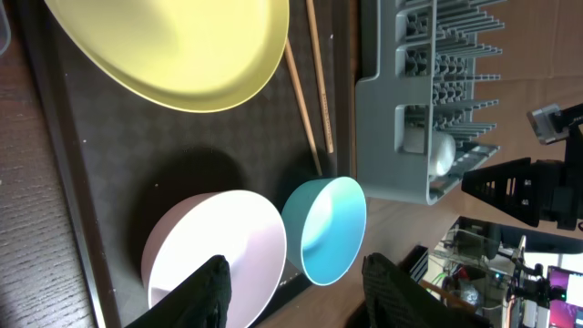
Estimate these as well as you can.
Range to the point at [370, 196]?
44.5 centimeters

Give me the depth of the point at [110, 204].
20.1 centimeters

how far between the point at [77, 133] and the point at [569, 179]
42.1 centimeters

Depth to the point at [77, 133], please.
18.3 centimeters

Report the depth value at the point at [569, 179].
28.8 centimeters

